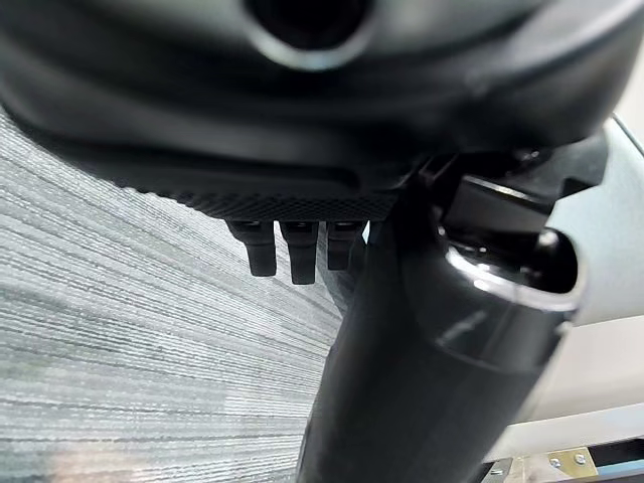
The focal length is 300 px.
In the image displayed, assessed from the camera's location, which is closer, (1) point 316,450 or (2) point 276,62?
(2) point 276,62

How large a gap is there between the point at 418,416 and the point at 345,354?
0.023 metres

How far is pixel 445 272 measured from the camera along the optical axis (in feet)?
0.201

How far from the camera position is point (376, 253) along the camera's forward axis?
0.231 feet

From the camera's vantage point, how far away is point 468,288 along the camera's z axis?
0.198ft

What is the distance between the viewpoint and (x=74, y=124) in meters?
0.049

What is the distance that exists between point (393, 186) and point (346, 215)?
1.8cm

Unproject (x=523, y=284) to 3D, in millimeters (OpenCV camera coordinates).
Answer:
(39, 6, 63)

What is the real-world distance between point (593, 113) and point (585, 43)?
0.014m

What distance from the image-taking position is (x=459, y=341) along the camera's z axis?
6.4 cm

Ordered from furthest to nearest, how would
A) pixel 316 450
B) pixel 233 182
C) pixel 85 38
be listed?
pixel 316 450, pixel 233 182, pixel 85 38

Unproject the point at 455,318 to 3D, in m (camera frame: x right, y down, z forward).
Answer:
(0.025, 0.014, 0.063)

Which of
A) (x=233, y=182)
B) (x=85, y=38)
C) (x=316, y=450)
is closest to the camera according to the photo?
(x=85, y=38)

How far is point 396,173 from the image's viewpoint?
6.0cm

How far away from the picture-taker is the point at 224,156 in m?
0.055

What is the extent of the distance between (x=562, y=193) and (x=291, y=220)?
0.208 feet

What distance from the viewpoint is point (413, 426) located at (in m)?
0.076

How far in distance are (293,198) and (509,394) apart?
0.066 m

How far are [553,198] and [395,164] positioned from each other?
0.107 ft

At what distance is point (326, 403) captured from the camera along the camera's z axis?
9.2 centimetres

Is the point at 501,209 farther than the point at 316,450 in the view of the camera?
No

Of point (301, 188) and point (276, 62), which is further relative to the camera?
point (301, 188)

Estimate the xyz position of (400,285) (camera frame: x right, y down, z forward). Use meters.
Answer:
(0.014, 0.007, 0.066)
